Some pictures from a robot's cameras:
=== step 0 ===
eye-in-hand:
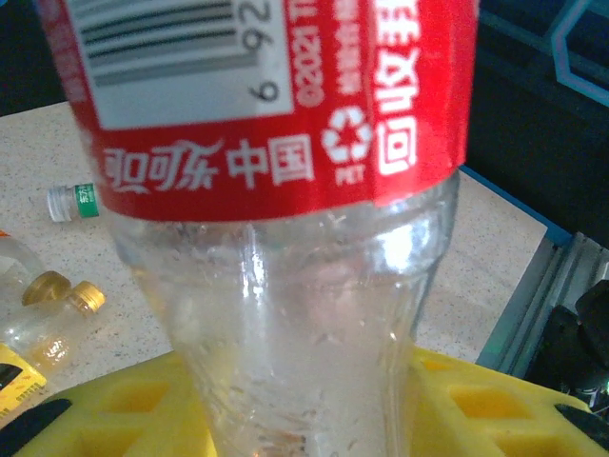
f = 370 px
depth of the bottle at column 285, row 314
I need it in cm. around 6.4 cm
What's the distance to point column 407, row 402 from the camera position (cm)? around 7.4 cm
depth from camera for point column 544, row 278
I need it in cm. around 58.2 cm
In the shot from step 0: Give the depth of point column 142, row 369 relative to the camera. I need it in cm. around 7.5 cm
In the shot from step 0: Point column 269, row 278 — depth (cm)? around 6.2 cm
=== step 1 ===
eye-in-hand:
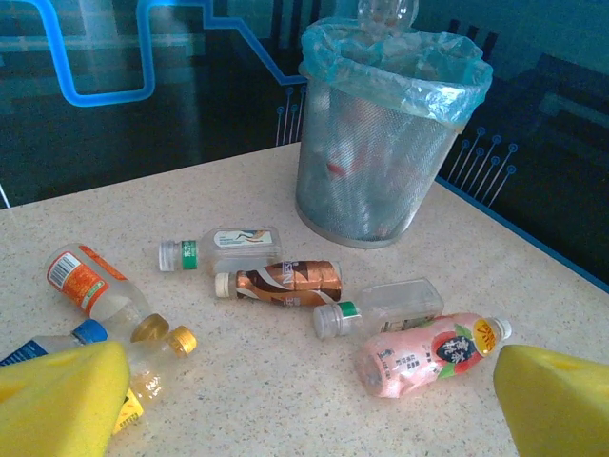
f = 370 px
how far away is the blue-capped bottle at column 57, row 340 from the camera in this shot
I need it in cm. around 36.9 cm
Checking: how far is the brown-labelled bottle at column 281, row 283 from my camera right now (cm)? around 47.0 cm
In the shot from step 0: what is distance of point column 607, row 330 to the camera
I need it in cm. around 36.9 cm
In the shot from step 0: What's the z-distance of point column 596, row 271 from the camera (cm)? around 61.0 cm
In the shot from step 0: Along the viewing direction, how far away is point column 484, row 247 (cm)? around 58.8 cm
